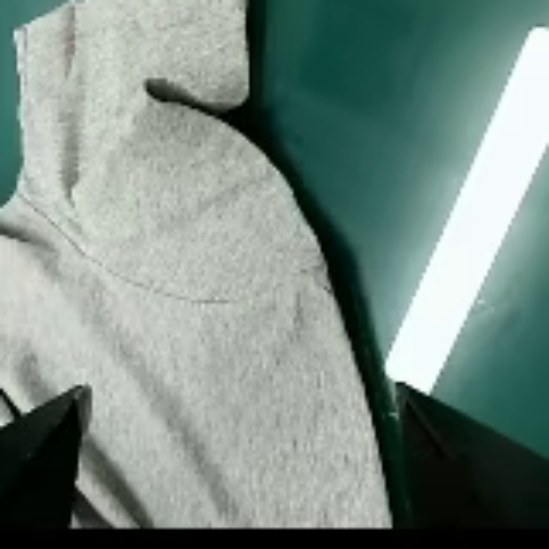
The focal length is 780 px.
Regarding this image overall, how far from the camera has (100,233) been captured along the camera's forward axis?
0.39 meters

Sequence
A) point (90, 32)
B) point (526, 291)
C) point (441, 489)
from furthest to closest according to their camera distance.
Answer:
point (90, 32)
point (526, 291)
point (441, 489)

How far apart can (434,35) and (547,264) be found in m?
0.09

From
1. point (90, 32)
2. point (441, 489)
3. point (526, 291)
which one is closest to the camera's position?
point (441, 489)

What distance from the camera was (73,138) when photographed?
1.327ft

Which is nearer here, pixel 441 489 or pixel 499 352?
pixel 441 489

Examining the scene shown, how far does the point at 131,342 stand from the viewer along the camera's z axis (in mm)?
389

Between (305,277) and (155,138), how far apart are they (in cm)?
9.5

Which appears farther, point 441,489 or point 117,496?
point 117,496

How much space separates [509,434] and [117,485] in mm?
211

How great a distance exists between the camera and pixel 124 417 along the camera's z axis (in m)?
0.40

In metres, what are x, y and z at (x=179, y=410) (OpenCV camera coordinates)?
(-0.046, 0.066, 0.372)

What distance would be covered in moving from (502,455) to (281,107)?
0.22 m

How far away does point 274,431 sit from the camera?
338 mm

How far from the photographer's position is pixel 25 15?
41.9cm

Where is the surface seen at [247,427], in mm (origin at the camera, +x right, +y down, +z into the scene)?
(-12, 68, 348)

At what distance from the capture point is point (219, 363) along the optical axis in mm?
353

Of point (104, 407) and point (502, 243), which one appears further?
point (104, 407)

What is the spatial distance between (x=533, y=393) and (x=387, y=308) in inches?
2.37

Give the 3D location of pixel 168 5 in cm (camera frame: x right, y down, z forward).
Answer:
(-4.6, -11.8, 34.1)

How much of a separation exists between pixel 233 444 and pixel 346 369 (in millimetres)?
75

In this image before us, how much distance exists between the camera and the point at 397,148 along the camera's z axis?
296mm

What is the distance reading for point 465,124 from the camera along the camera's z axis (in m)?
0.28
